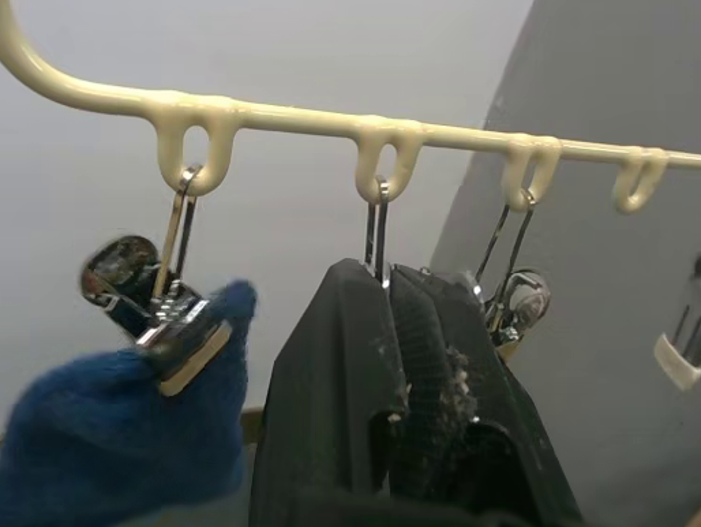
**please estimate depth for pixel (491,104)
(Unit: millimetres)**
843

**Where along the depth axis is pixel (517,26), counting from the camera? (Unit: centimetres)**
80

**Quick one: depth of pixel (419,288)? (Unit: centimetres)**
9

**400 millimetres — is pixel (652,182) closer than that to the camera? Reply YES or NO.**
YES.

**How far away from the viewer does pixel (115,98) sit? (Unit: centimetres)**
11

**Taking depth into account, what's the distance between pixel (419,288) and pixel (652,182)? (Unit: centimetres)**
12

